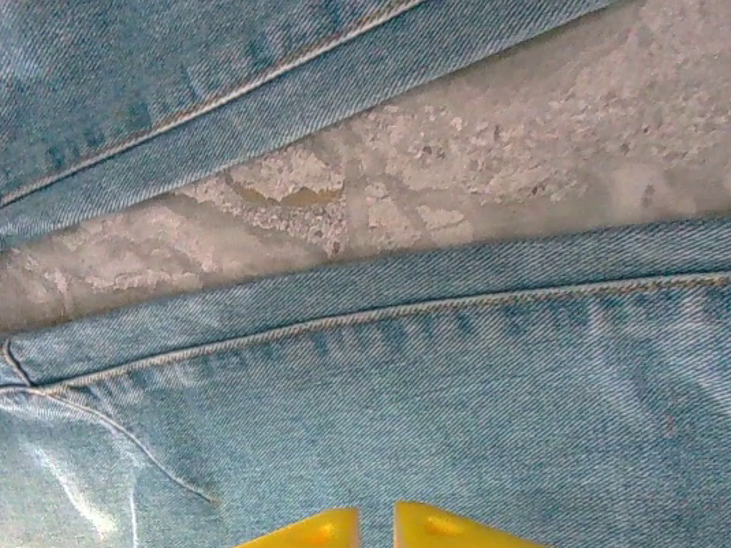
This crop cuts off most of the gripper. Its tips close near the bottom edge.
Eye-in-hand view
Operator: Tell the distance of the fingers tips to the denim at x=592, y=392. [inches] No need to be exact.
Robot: about 3 inches
